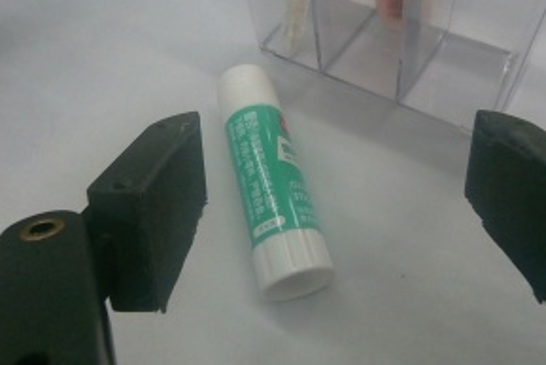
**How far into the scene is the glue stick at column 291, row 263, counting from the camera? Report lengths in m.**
0.126 meters

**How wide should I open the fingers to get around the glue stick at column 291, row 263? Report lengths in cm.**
2.2 centimeters

